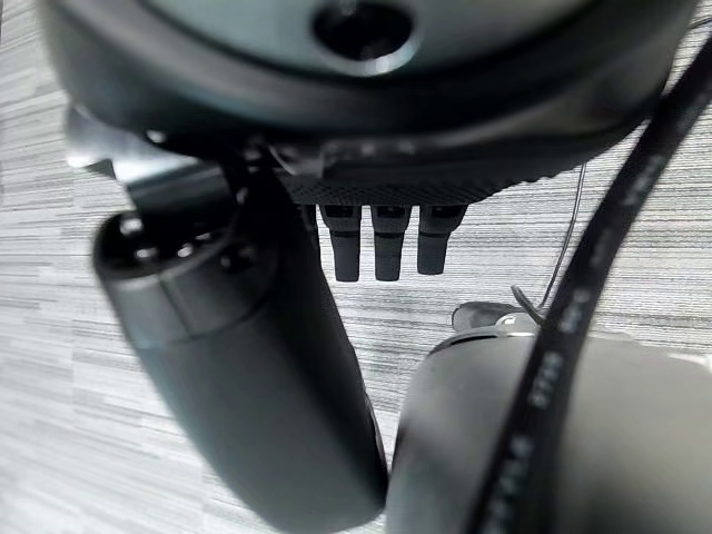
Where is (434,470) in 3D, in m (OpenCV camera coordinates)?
(0.017, 0.041, 0.073)

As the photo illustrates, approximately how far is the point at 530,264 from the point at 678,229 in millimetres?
206

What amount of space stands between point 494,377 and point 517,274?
52.2 cm

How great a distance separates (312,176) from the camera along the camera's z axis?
0.214 feet

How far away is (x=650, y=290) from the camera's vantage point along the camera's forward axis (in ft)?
1.668

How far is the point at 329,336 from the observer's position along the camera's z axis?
74 millimetres

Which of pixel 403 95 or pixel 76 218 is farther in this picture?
pixel 76 218

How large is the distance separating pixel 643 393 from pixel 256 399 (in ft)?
0.308

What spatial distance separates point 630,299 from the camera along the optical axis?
51.7 cm

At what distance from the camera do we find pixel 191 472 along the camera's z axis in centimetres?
77.1

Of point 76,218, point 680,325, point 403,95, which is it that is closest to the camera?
point 403,95

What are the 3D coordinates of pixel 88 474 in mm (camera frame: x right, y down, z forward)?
(-732, 538, 915)

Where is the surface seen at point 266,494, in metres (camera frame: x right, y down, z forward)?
(-0.021, 0.052, 0.081)

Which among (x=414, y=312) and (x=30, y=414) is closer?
(x=414, y=312)

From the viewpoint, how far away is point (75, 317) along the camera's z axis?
2.975 ft

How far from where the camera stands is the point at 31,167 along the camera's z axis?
96.0cm

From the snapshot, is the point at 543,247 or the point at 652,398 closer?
the point at 652,398

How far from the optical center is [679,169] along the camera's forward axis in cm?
49.0

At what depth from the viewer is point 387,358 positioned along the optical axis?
63.0 cm

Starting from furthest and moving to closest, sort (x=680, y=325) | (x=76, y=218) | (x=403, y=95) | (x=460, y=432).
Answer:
1. (x=76, y=218)
2. (x=680, y=325)
3. (x=460, y=432)
4. (x=403, y=95)

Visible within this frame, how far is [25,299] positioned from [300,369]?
1.342 meters

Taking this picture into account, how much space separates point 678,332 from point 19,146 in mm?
1630

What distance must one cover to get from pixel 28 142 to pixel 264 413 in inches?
53.54
